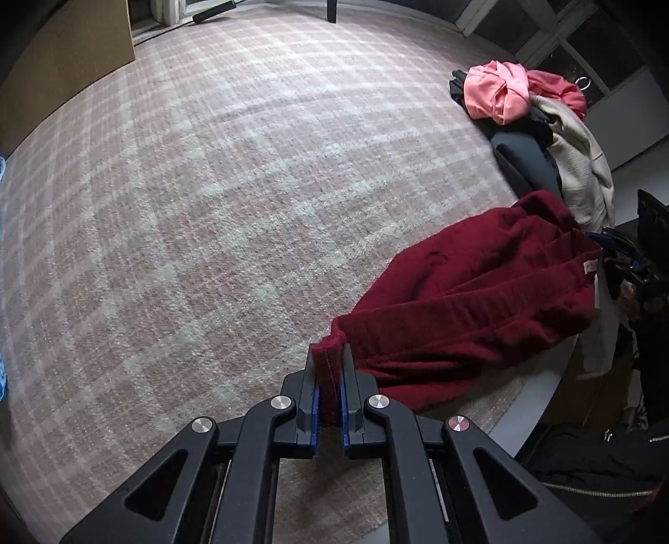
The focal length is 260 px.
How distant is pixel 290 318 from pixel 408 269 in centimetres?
7.8

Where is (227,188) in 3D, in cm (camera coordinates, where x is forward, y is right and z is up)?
(15.1, -6.8, 6.2)

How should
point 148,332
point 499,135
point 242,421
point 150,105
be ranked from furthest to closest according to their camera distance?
1. point 499,135
2. point 150,105
3. point 148,332
4. point 242,421

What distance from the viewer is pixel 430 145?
0.211 meters

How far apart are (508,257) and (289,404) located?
0.192m

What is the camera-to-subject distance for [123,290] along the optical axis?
0.392ft

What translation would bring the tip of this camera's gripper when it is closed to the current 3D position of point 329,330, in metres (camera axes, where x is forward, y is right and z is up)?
(0.016, -0.001, 0.008)

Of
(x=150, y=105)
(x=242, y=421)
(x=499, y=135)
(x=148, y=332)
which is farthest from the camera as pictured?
(x=499, y=135)

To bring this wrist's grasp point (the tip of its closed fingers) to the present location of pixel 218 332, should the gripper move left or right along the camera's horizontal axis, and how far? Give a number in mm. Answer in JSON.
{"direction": "left", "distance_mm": 62}

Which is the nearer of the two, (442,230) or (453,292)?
(453,292)

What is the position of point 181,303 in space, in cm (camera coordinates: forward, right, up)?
(12.9, -8.5, -1.1)

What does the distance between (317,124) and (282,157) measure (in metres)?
0.048

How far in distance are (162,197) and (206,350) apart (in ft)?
0.340

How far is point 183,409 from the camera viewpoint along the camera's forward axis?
11.5 centimetres

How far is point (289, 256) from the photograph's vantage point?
15.1cm

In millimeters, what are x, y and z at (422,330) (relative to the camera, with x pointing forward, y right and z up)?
(137, 50, -26)

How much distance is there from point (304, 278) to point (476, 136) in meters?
0.279

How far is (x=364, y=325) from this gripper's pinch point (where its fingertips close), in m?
0.022

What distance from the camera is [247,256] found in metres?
0.145

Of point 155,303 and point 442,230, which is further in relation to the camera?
point 442,230

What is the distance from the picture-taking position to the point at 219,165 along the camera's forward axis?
0.153 metres

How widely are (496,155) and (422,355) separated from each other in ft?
0.888

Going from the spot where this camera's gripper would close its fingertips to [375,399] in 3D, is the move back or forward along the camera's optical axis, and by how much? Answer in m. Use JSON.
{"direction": "back", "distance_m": 0.052}

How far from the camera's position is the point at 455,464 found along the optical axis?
5.2 cm

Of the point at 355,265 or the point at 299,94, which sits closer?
the point at 355,265

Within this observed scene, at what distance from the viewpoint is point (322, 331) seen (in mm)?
146

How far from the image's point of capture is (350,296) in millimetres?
155
